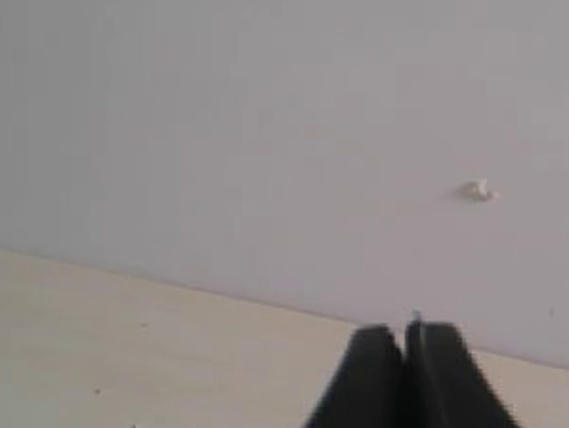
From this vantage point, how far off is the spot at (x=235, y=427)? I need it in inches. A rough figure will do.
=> 23 inches
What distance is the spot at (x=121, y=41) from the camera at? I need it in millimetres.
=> 663 millimetres
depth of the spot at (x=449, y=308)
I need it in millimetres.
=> 725 millimetres
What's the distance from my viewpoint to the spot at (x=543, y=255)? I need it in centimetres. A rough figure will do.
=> 70 centimetres
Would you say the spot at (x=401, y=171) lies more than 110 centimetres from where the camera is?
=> No
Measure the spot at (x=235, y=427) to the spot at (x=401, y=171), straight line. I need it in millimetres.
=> 221 millimetres
